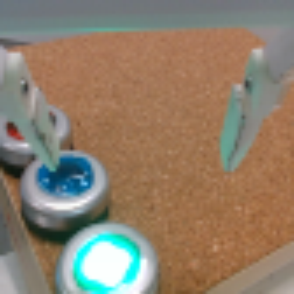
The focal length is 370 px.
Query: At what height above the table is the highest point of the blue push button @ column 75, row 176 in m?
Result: Its top is 0.045 m up.
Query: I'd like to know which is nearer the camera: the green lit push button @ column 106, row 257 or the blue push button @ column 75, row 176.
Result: The green lit push button is nearer.
